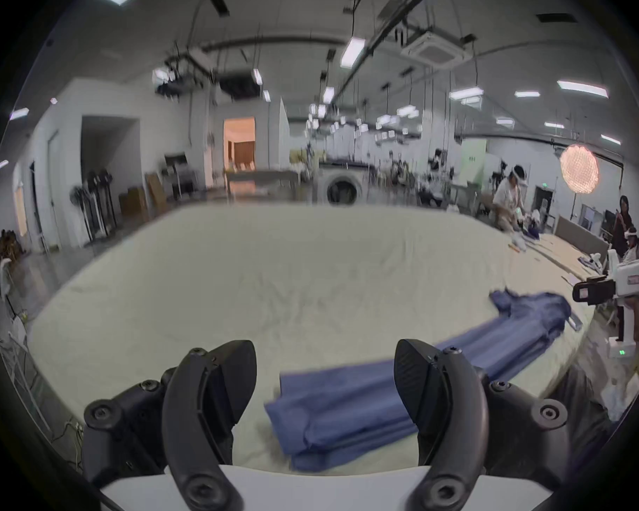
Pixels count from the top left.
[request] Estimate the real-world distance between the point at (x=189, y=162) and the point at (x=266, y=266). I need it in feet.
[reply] 22.6
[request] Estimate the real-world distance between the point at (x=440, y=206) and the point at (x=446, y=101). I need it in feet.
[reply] 15.3
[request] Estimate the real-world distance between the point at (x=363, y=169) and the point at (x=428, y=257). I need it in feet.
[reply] 6.0
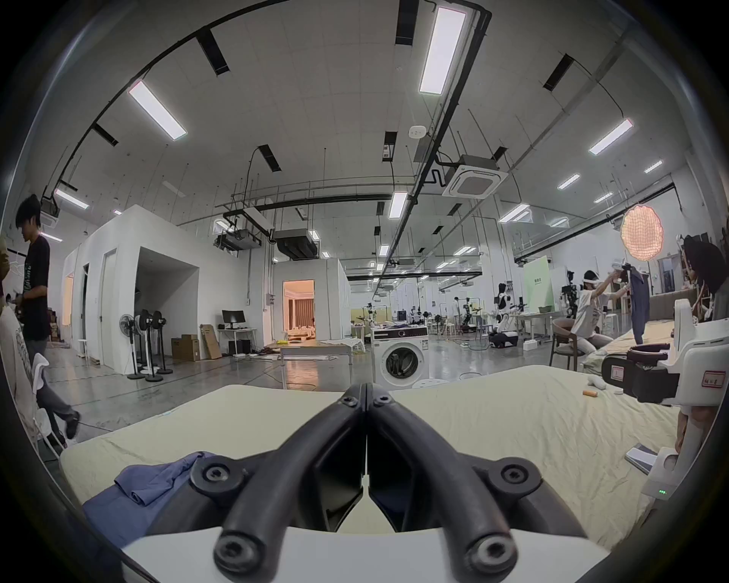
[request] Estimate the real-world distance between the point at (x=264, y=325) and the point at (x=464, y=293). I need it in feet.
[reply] 25.8
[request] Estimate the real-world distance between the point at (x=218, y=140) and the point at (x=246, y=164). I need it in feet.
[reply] 4.1
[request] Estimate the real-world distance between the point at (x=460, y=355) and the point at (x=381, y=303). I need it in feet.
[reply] 14.4
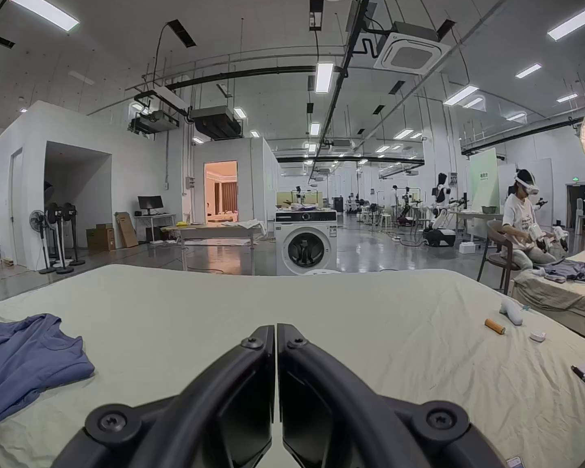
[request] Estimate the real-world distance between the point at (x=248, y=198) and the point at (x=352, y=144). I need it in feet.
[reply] 14.6
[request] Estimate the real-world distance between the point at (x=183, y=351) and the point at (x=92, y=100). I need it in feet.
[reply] 32.4
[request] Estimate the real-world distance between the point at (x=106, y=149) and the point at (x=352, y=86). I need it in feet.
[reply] 26.4
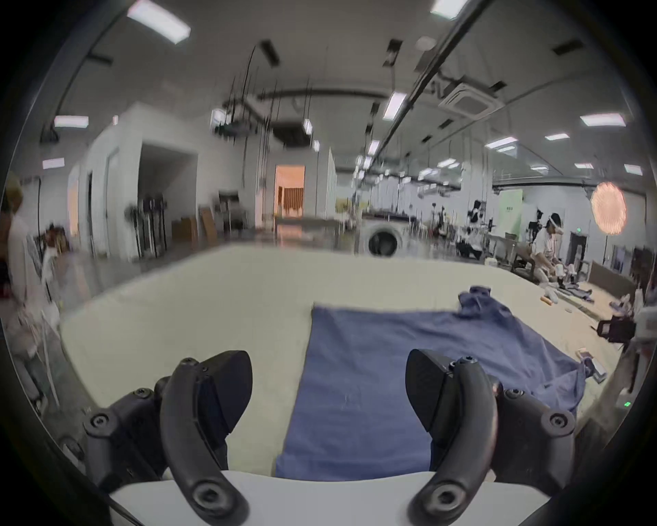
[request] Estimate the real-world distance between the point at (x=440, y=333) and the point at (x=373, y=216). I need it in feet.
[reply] 6.3
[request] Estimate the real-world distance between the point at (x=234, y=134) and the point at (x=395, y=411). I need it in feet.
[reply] 24.5
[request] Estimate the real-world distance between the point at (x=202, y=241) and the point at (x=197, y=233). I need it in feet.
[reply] 1.9
